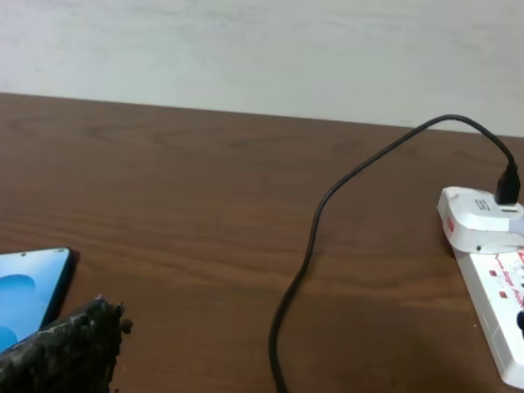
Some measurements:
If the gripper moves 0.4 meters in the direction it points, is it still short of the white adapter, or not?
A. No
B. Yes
A. No

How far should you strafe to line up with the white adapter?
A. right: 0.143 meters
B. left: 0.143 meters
A. right: 0.143 meters

